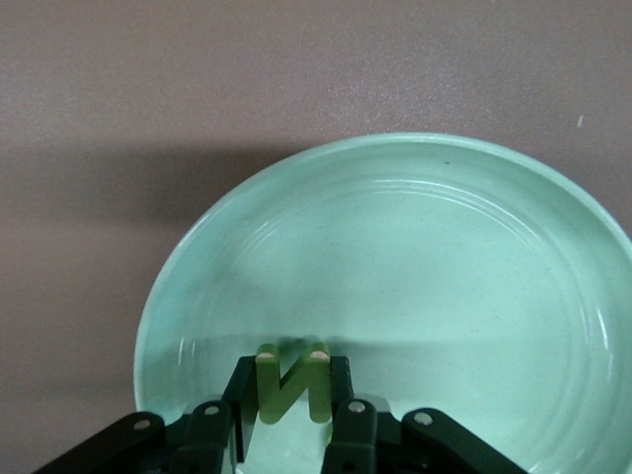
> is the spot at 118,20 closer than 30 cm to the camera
Yes
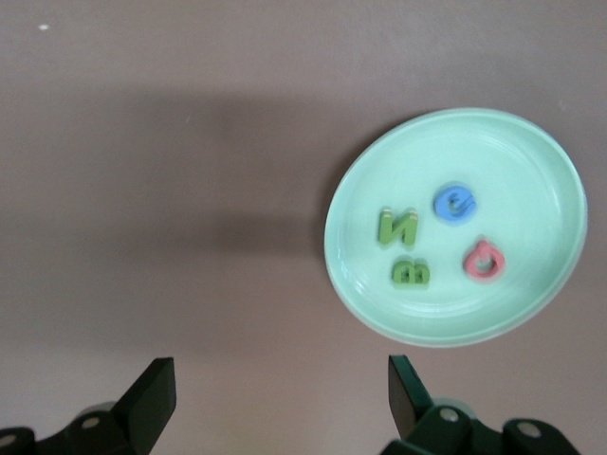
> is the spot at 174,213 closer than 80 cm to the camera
Yes
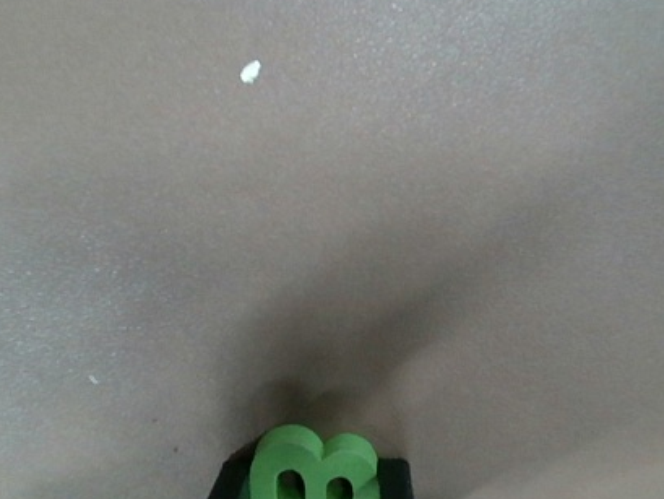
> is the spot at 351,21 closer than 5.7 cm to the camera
No
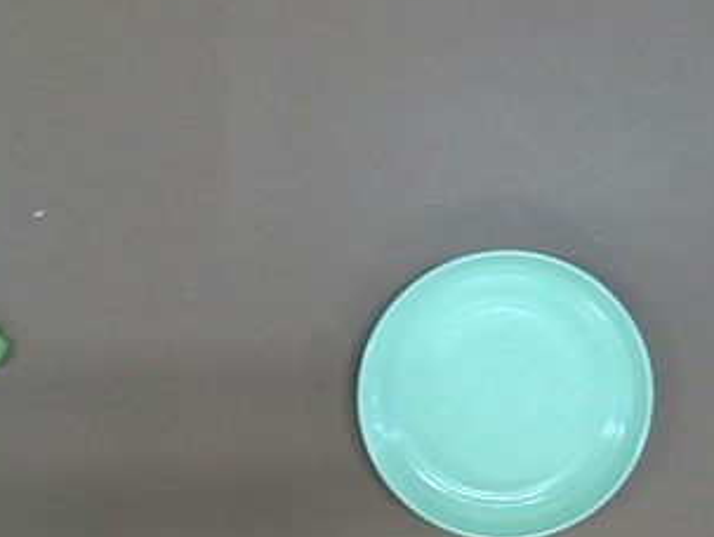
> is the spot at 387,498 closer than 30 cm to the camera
No
